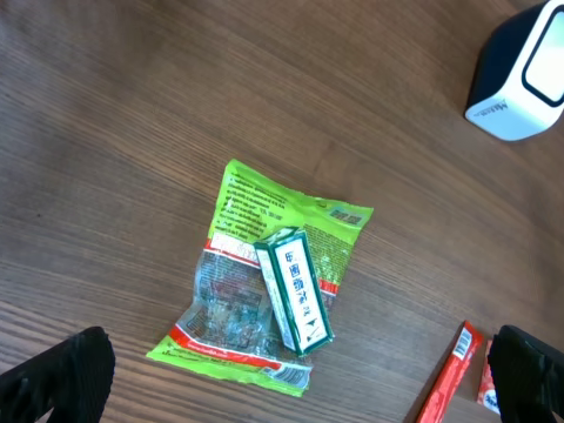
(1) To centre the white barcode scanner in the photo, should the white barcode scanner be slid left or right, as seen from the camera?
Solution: left
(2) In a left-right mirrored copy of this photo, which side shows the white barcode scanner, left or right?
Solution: left
